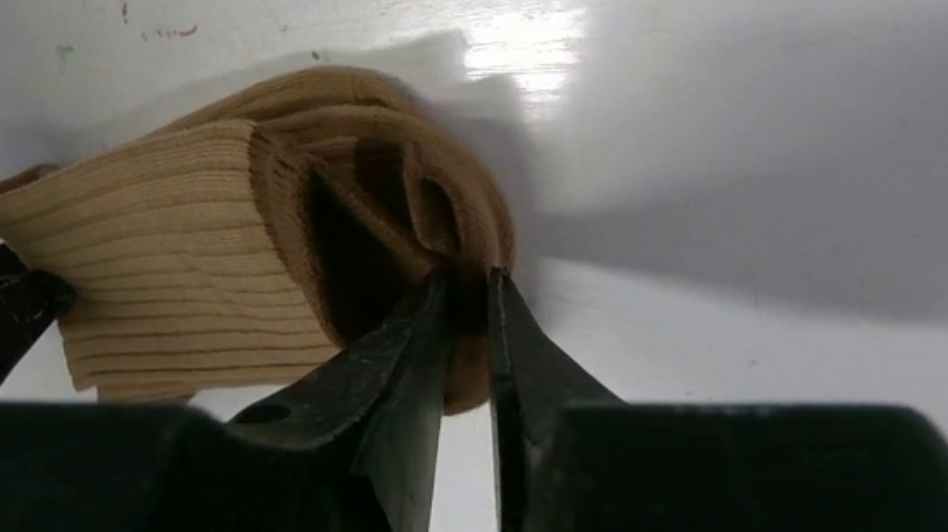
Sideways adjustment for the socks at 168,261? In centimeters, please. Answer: Left 8.1 centimeters.
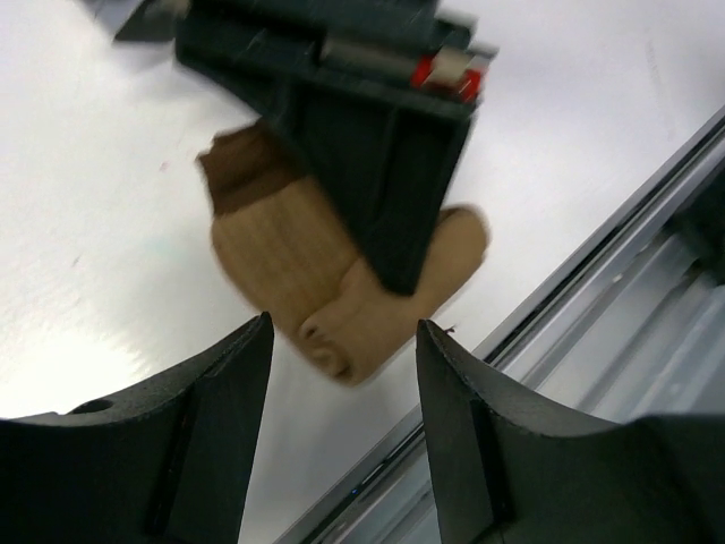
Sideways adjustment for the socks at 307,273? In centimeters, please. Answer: Left 1.6 centimeters.
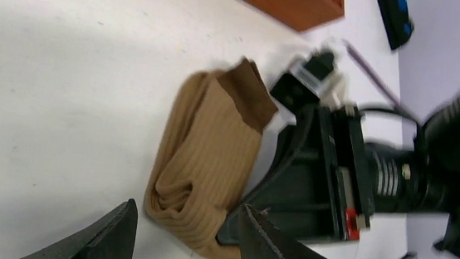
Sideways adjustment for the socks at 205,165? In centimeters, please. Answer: Right 0.8 centimeters.
